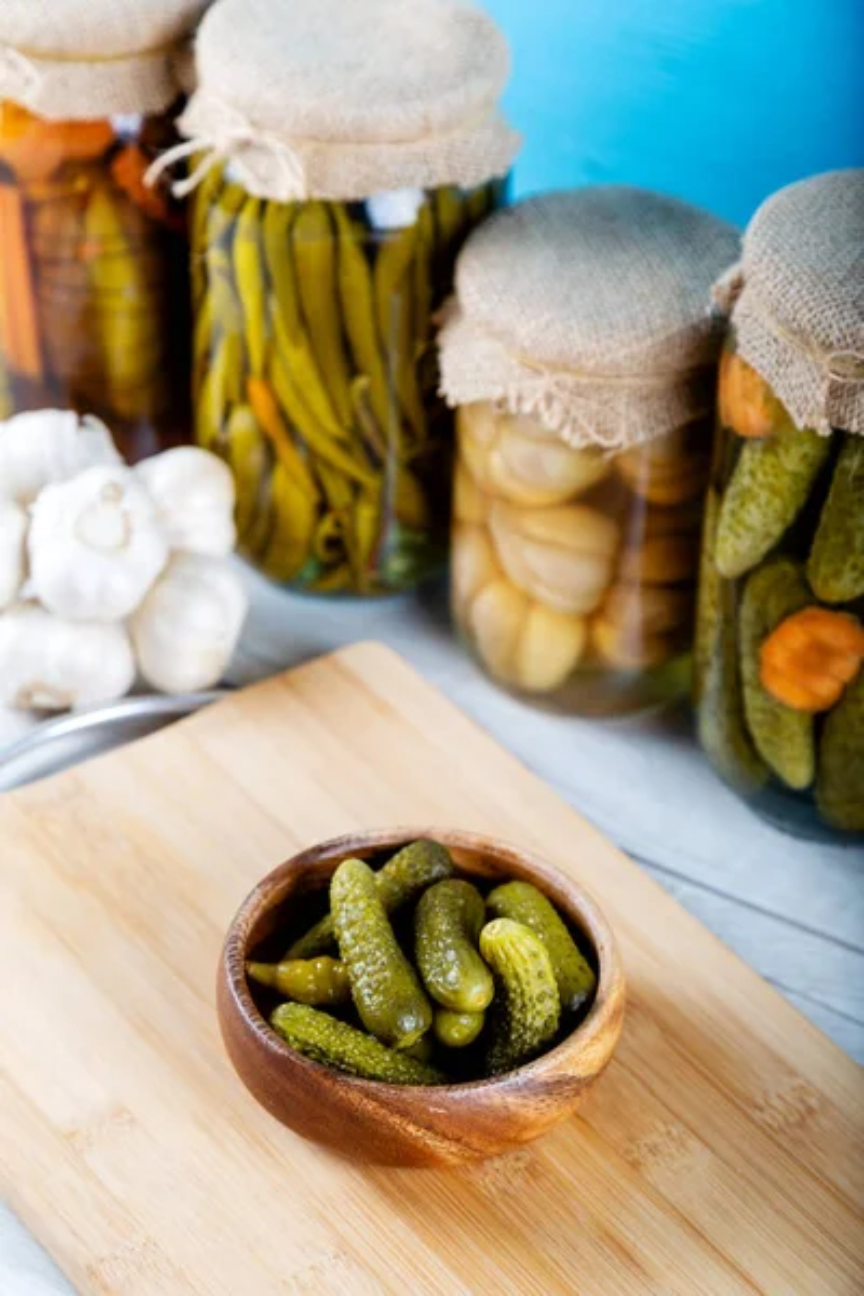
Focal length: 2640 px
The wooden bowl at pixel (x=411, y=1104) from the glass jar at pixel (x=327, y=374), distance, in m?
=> I get 0.302 m.
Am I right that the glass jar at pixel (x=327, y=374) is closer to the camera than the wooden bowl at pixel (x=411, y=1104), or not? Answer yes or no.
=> No
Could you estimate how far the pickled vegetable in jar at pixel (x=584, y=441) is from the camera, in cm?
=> Depth: 84.9 cm.
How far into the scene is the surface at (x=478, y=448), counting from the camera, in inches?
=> Estimated at 34.9 in.
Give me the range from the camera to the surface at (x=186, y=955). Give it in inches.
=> 31.7 in or so.
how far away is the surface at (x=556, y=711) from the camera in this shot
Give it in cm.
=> It's roughly 92.8 cm from the lens.
